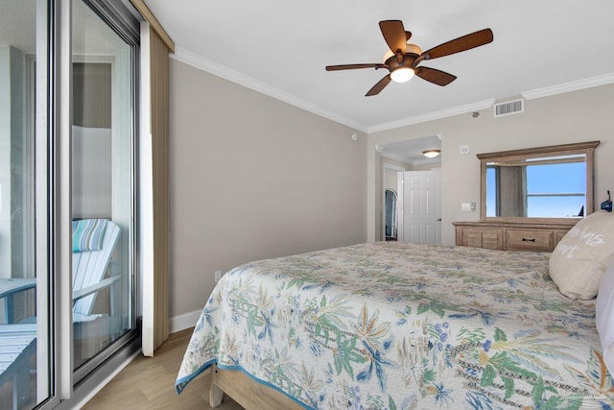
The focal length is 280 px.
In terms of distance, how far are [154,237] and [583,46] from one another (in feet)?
13.4

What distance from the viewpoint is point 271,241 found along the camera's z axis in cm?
336

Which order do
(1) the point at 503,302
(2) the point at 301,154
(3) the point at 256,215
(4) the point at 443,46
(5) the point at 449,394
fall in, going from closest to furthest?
(5) the point at 449,394 → (1) the point at 503,302 → (4) the point at 443,46 → (3) the point at 256,215 → (2) the point at 301,154

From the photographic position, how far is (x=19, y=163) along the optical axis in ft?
4.25

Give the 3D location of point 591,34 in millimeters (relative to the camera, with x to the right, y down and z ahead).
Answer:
(2388, -1434, 2328)

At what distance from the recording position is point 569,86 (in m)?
3.21

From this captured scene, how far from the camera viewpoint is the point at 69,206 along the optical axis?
1.47m

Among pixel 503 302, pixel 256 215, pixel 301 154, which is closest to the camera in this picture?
pixel 503 302

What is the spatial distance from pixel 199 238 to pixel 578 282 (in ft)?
8.71

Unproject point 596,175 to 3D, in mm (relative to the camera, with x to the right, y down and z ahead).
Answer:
(3203, -329, 3070)

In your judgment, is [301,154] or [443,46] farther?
[301,154]

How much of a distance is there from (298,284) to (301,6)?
195 centimetres

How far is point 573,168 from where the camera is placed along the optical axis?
3.20m

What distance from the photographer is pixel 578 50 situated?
257cm

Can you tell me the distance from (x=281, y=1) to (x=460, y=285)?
214cm

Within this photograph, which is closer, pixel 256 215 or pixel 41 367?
pixel 41 367

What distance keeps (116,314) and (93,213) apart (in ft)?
2.57

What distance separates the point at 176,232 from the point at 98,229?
673 millimetres

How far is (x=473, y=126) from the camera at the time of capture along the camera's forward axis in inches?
153

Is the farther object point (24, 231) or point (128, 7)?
point (128, 7)

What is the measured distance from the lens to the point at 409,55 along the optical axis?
205cm

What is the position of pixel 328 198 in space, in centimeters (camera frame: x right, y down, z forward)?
(33, -10, 422)

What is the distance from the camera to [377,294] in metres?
1.09
